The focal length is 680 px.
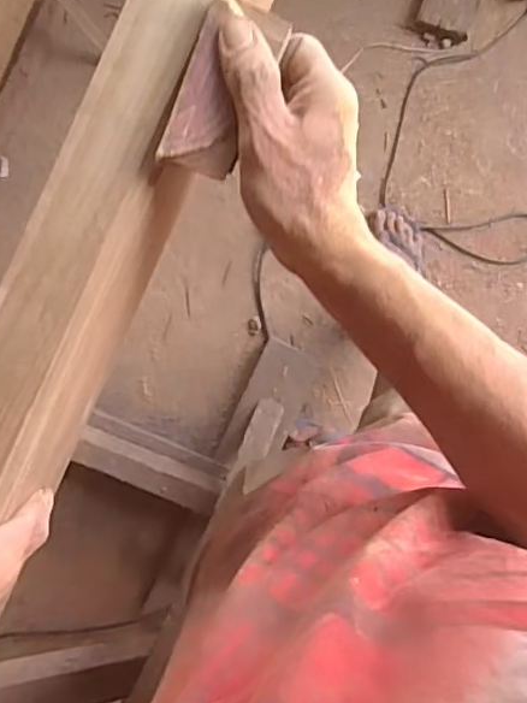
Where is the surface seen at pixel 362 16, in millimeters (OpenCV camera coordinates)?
(193, -654, 1274)

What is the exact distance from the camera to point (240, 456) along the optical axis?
121.3 centimetres

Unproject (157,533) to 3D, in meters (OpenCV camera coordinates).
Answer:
(-0.208, 0.357, 1.370)

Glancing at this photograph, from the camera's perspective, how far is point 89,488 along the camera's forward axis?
1340 mm

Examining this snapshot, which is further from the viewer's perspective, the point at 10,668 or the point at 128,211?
the point at 10,668

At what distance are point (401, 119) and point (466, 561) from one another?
112.4 cm

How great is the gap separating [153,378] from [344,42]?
76.4cm

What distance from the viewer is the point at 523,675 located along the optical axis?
0.718 ft

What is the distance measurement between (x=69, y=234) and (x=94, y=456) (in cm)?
89.4

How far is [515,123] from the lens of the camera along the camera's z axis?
1.265 m

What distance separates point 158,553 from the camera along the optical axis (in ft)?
4.517

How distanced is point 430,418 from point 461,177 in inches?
40.53

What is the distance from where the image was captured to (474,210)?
50.39 inches

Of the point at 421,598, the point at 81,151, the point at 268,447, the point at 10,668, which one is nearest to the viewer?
the point at 421,598

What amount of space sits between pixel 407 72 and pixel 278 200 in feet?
3.530

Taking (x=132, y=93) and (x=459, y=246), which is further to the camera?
(x=459, y=246)

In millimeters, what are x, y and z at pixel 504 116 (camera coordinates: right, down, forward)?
(469, -458, 1266)

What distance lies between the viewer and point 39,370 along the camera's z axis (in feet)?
1.256

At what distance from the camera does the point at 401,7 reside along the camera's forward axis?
126.9 cm

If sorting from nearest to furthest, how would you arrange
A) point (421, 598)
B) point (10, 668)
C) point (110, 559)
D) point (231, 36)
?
point (421, 598) < point (231, 36) < point (10, 668) < point (110, 559)

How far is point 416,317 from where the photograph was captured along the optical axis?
345 millimetres

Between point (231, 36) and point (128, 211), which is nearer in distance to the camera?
point (231, 36)

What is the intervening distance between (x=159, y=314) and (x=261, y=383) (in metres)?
0.244
